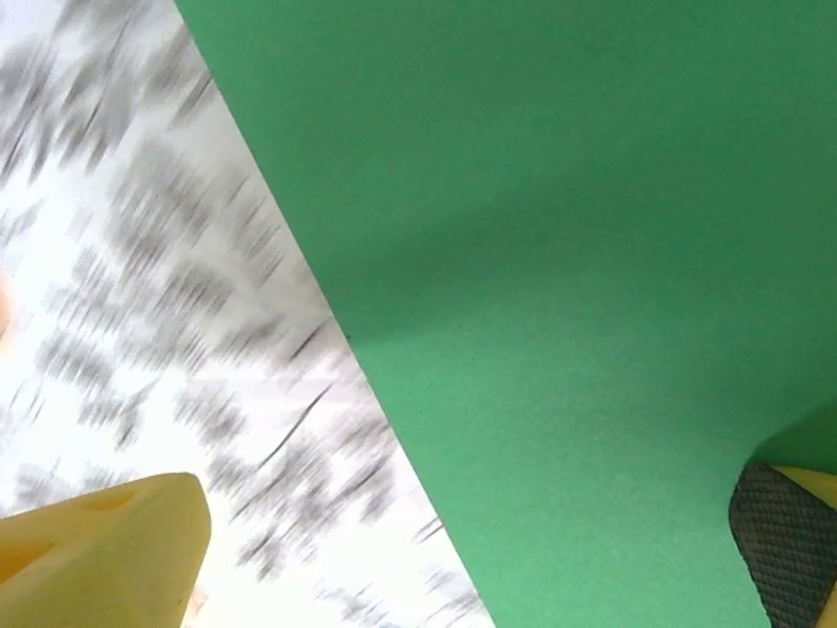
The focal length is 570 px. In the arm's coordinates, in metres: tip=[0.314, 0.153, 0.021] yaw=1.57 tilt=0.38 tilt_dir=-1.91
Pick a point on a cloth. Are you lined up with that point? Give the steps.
Cloth: pixel (173, 341)
Spot straight below the gripper: (502, 452)
Error right in the image ≈ -0.075 m
Error up in the image ≈ 0.012 m
Image right, in the arm's axes = (cos(yaw), sin(yaw)) = (cos(1.57), sin(1.57)) = (0.001, 1.000)
Image up, in the arm's axes = (-sin(yaw), cos(yaw)) = (-1.000, 0.001)
Move = error right * image right + error up * image up = -0.075 * (0.001, 1.000) + 0.012 * (-1.000, 0.001) = (-0.012, -0.075) m
New position = tip + move = (0.314, 0.153) + (-0.012, -0.075) = (0.302, 0.078) m
Length of the move = sqrt((-0.012)^2 + (-0.075)^2) = 0.076 m
Lined up (within 0.02 m)? 0.076 >= 0.02, so no
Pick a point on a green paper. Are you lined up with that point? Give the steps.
Green paper: pixel (603, 177)
Spot straight below the gripper: (502, 452)
Error right in the image ≈ 0.016 m
Error up in the image ≈ 0.051 m
Image right, in the arm's axes = (cos(yaw), sin(yaw)) = (cos(1.57), sin(1.57)) = (0.001, 1.000)
Image up, in the arm's axes = (-sin(yaw), cos(yaw)) = (-1.000, 0.001)
Move = error right * image right + error up * image up = 0.016 * (0.001, 1.000) + 0.051 * (-1.000, 0.001) = (-0.051, 0.016) m
New position = tip + move = (0.314, 0.153) + (-0.051, 0.016) = (0.263, 0.169) m
Length of the move = sqrt((-0.051)^2 + 0.016^2) = 0.053 m
Lined up (within 0.02 m)? 0.053 >= 0.02, so no
